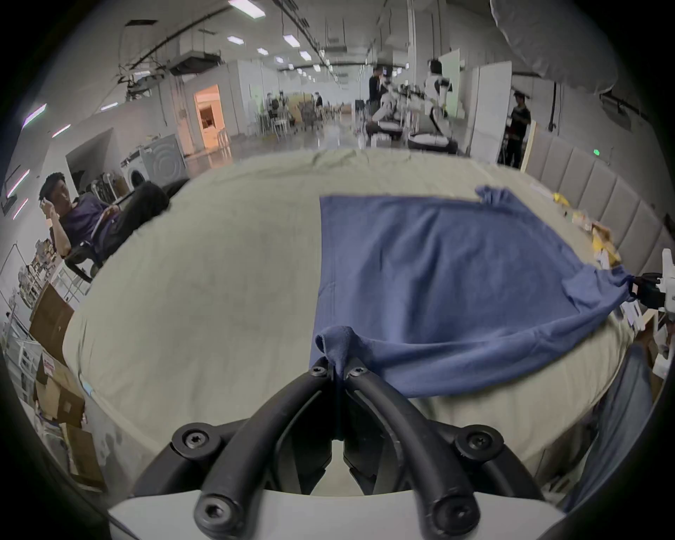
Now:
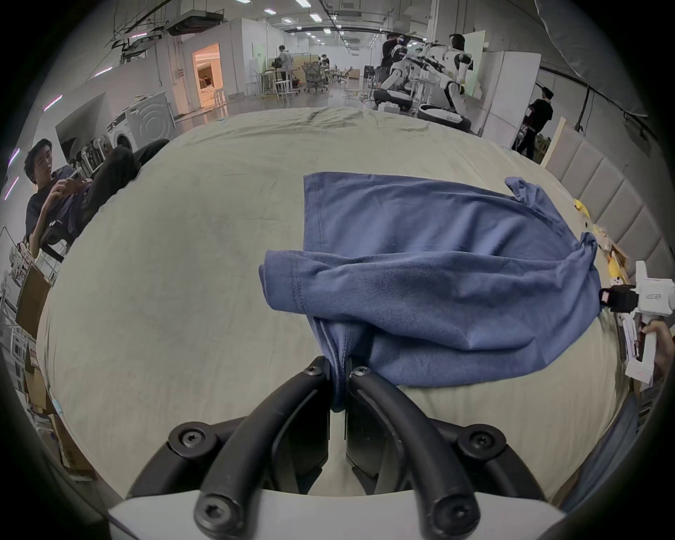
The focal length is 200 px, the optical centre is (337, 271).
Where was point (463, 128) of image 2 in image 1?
[451, 149]
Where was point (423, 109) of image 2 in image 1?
[412, 136]
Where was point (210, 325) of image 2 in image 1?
[266, 297]
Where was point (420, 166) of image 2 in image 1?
[402, 191]
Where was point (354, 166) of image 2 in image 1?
[352, 197]
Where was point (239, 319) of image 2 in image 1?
[287, 290]
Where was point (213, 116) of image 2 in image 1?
[218, 157]
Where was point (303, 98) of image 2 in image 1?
[301, 136]
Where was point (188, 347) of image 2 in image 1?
[249, 312]
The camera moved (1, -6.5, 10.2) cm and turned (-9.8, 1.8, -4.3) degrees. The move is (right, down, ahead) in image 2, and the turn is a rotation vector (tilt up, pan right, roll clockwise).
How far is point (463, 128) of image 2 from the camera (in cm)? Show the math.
Match in image 1: (451, 149)
Lens distortion: too large to triangulate
Depth by eye: about 179.0 cm
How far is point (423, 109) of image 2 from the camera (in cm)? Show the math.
Match in image 1: (412, 136)
Lens distortion: too large to triangulate
Depth by eye: about 191.8 cm
